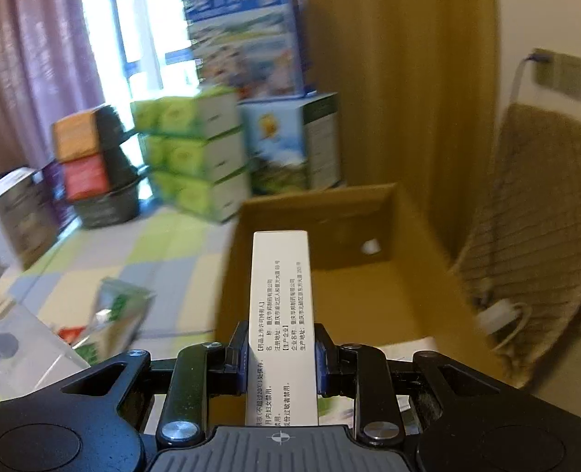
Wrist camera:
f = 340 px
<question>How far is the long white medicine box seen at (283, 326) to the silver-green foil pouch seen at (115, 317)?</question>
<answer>39.3 centimetres.</answer>
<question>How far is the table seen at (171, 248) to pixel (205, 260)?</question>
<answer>9.2 centimetres.</answer>
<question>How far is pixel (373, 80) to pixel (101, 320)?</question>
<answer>71.9 centimetres.</answer>
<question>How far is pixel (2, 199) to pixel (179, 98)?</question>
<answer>42.9 centimetres.</answer>
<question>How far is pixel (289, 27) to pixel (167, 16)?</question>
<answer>137.4 centimetres.</answer>
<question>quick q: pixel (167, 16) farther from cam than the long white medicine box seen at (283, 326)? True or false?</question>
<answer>True.</answer>
